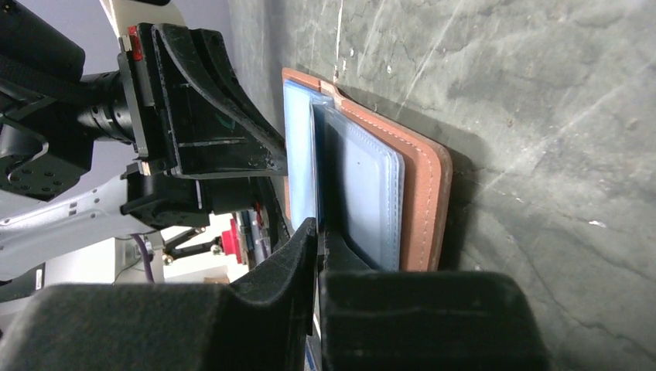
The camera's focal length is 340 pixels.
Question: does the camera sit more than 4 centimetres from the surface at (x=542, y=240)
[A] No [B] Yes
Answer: B

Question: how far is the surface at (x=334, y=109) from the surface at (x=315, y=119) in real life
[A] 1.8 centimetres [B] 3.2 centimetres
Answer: A

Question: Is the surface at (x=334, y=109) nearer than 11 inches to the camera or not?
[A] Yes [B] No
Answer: A

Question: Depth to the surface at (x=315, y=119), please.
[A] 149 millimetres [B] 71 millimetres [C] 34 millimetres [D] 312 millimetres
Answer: A

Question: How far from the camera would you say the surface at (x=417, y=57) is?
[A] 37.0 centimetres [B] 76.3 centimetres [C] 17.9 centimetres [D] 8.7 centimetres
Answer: D

